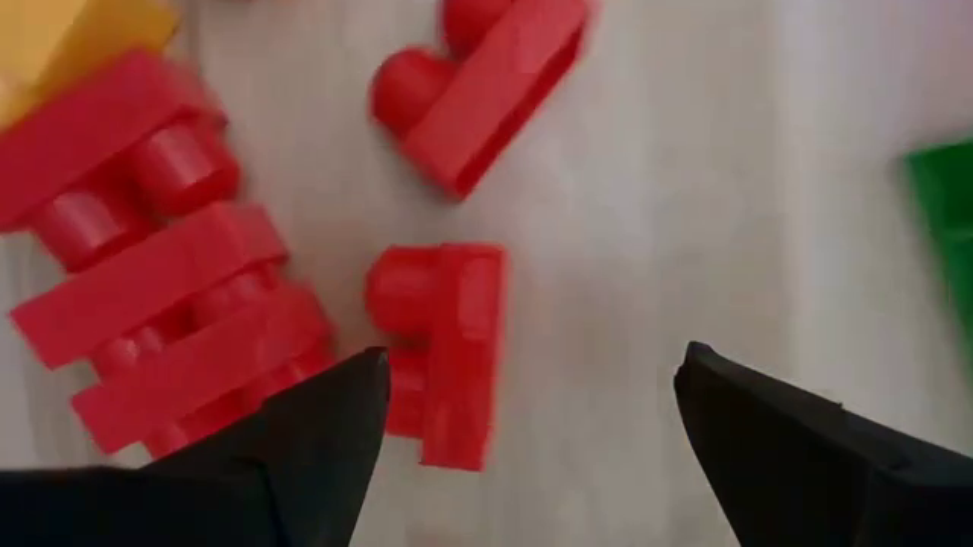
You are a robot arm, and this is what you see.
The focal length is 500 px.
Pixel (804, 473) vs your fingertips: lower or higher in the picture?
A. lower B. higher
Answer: A
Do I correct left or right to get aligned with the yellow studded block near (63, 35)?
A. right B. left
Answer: B
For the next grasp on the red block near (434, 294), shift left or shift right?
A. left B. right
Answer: A
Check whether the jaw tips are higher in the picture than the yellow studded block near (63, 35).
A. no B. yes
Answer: A
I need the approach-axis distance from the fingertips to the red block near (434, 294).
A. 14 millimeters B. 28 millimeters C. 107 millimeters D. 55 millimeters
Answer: B
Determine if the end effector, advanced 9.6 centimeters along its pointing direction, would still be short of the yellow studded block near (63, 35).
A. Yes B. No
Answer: B
